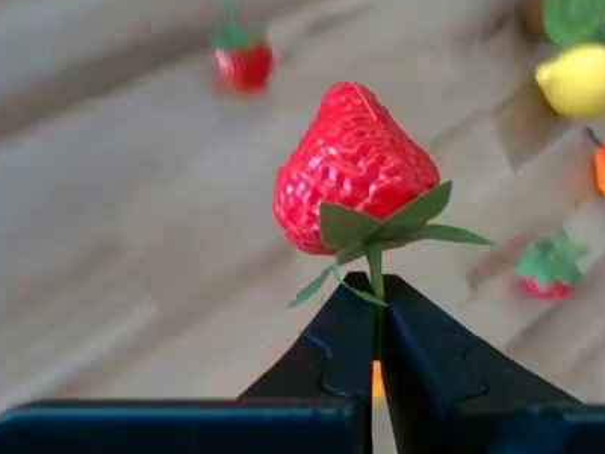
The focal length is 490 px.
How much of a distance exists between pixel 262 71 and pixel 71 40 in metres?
0.075

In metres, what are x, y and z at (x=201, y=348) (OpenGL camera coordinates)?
(-0.043, -0.052, -0.214)

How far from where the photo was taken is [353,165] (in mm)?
89

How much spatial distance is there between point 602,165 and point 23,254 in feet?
1.061

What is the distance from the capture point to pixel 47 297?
0.623ft

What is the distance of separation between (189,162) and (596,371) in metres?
0.298

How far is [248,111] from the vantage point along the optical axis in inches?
8.66

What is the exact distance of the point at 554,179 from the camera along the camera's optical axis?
301 mm

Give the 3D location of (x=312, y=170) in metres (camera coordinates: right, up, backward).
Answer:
(0.002, 0.011, -0.093)

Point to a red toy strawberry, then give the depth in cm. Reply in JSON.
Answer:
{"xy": [351, 182], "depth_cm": 8.9}

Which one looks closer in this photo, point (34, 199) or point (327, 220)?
point (327, 220)

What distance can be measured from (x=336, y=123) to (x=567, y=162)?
26.8 cm

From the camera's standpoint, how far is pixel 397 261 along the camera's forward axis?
0.254m

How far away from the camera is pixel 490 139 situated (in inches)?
10.97

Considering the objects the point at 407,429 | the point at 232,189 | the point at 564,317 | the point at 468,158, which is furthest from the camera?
the point at 564,317

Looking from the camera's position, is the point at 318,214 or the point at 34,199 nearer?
the point at 318,214

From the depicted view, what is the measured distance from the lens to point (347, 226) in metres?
0.089

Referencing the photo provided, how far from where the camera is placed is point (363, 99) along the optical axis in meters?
0.099
